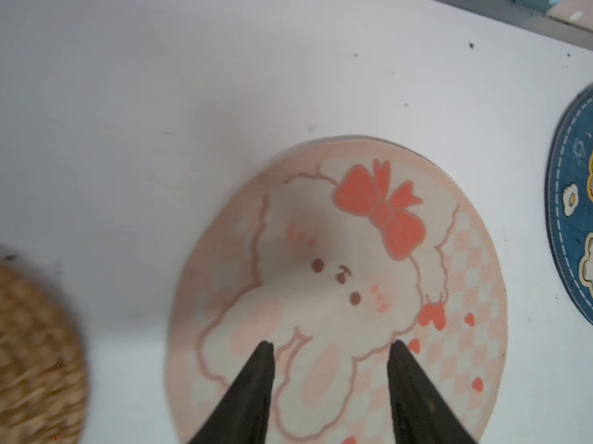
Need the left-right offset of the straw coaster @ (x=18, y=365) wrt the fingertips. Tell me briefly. It comes to 10.8 cm left.
